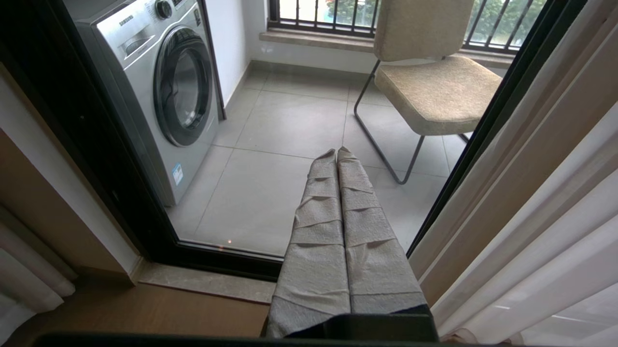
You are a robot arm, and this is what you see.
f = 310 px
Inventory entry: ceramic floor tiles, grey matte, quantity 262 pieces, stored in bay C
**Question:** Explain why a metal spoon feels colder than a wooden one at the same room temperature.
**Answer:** Metal conducts heat away from your hand faster than wood does, so it feels colder.

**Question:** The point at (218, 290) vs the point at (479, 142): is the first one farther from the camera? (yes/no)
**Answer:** Yes

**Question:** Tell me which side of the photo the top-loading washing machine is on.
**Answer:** The washing machine is on the left, but it is a front-loader with a round door, not a top-loader.

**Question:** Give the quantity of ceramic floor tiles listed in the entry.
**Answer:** The entry lists 262 pieces.

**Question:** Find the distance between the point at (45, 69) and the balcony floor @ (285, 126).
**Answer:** Estimated: 101.5 cm.

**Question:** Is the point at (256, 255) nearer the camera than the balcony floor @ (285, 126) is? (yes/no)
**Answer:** Yes

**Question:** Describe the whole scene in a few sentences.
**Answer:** A gripper with two wrapped, tapering fingers points through a doorway with a dark frame toward a tiled balcony. A front-loading washing machine stands on the left, and an upholstered chair with metal legs sits near a railing on the right. Light curtains hang on the near side of the doorway.

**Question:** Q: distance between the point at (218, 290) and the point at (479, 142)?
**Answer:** They're about 89.1 cm apart.

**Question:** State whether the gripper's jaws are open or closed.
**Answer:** Closed, or very nearly so.

